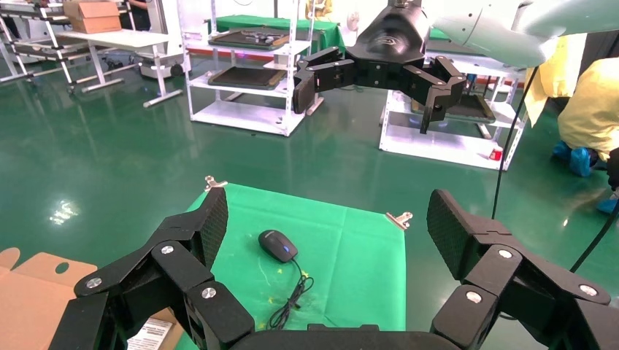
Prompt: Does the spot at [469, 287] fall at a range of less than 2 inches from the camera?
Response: no

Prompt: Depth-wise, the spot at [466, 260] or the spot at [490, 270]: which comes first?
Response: spot at [490, 270]

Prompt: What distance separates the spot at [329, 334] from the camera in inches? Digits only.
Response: 2.8

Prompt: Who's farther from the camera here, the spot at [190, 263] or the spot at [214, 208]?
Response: spot at [214, 208]

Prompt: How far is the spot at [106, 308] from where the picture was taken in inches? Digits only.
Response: 3.3

